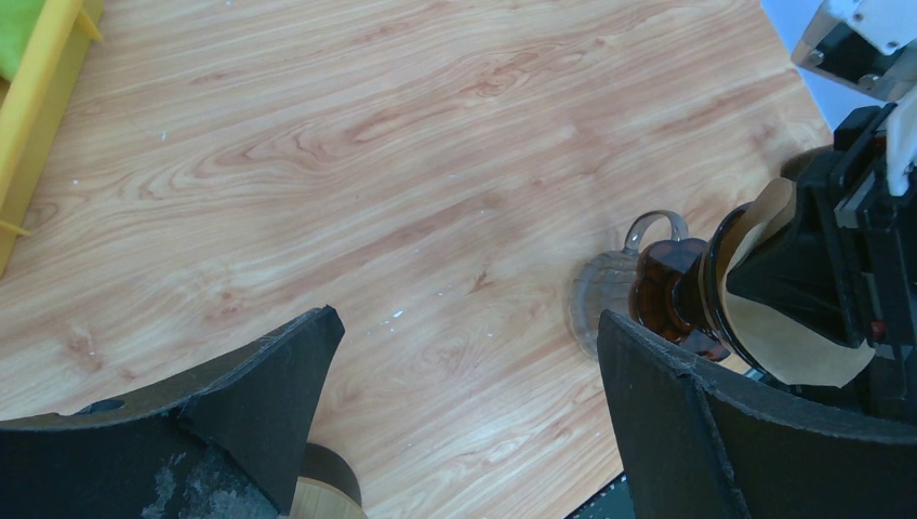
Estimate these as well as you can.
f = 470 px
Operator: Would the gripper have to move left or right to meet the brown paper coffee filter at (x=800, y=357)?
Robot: Right
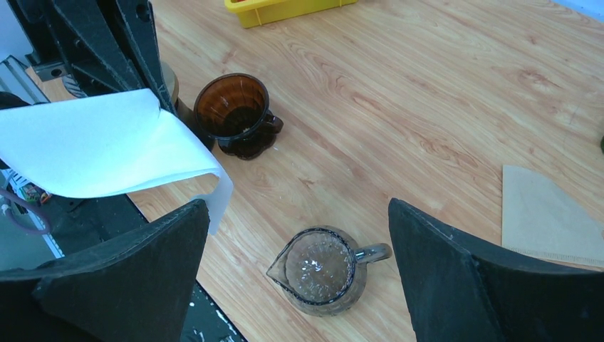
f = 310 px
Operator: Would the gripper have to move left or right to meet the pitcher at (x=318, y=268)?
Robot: Right
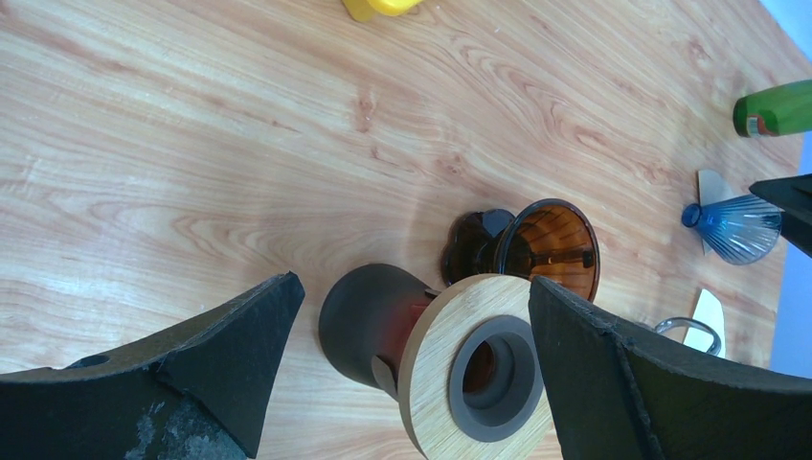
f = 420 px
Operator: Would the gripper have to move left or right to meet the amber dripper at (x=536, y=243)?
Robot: Right
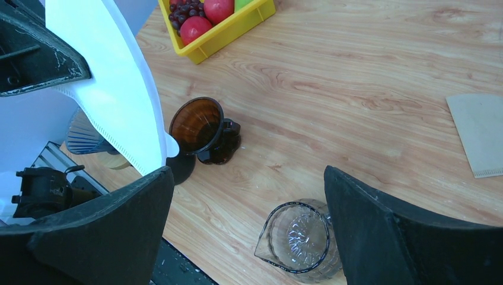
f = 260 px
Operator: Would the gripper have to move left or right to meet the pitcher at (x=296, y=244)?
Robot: Right
